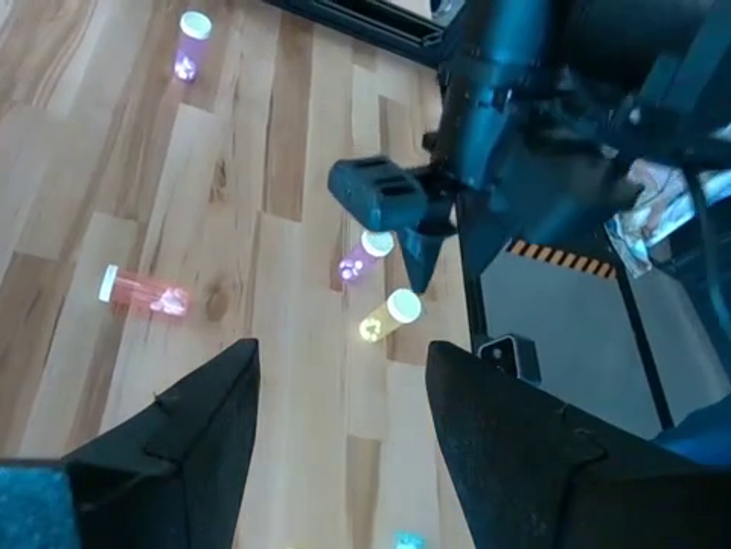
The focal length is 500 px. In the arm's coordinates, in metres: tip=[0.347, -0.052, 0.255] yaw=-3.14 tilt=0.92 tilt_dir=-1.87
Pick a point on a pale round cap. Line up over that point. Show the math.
Pale round cap: pixel (194, 25)
Going straight down, the gripper lands at: (177, 494)
Error right in the picture ≈ -0.045 m (measured parallel to the ground, though from here the point appears right of the landing spot)
Error up in the picture ≈ 0.380 m
Picture right, in the arm's axes = (cos(yaw), sin(yaw)) = (cos(-3.14), sin(-3.14)) = (-1.000, -0.002)
Picture up, in the arm's axes = (-sin(yaw), cos(yaw)) = (0.002, -1.000)
Move = error right × picture right + error up × picture up = -0.045 × (-1.000, -0.002) + 0.380 × (0.002, -1.000) = (0.046, -0.380) m
Goal = tip + move = (0.347, -0.052) + (0.046, -0.380) = (0.393, -0.432) m
Length of the move = √(0.046² + (-0.380)²) = 0.383 m
Lined up before moving (within 0.02 m)? 0.383 ≥ 0.02, so no
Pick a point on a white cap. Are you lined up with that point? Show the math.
White cap: pixel (404, 305)
Going straight down, the gripper lands at: (177, 494)
Error right in the picture ≈ 0.151 m
Error up in the picture ≈ 0.138 m
Picture right, in the arm's axes = (cos(yaw), sin(yaw)) = (cos(-3.14), sin(-3.14)) = (-1.000, -0.002)
Picture up, in the arm's axes = (-sin(yaw), cos(yaw)) = (0.002, -1.000)
Move = error right × picture right + error up × picture up = 0.151 × (-1.000, -0.002) + 0.138 × (0.002, -1.000) = (-0.151, -0.138) m
Goal = tip + move = (0.347, -0.052) + (-0.151, -0.138) = (0.196, -0.190) m
Length of the move = √((-0.151)² + (-0.138)²) = 0.205 m
Lined up (within 0.02 m)? 0.205 ≥ 0.02, so no
